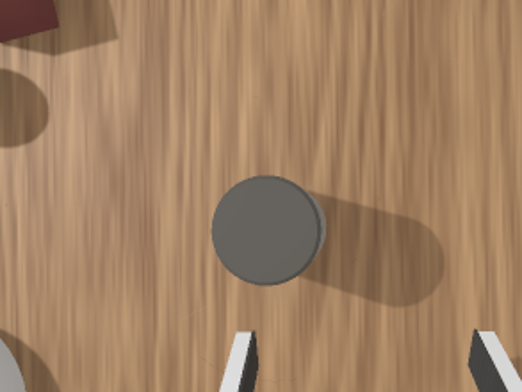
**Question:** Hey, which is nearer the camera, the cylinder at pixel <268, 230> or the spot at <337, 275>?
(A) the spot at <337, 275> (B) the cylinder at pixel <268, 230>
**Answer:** B

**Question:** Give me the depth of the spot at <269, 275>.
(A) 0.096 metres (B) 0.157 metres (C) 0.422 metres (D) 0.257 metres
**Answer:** B

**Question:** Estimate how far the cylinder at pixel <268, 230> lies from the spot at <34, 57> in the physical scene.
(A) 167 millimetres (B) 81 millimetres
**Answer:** A

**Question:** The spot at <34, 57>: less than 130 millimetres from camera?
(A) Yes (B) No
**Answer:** B

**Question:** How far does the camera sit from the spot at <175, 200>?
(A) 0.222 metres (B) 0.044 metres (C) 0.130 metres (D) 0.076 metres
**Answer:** A

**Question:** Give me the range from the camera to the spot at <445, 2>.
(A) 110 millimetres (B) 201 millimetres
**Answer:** B

